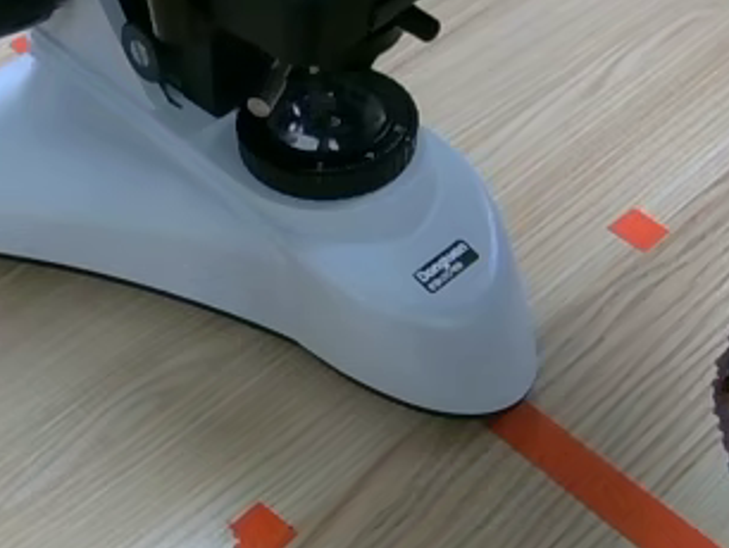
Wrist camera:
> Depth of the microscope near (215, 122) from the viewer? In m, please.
About 0.349m.
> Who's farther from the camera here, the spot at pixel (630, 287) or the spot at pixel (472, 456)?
The spot at pixel (630, 287).
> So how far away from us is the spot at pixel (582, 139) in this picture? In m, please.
About 0.464m.
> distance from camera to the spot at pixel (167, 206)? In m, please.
About 0.351m.
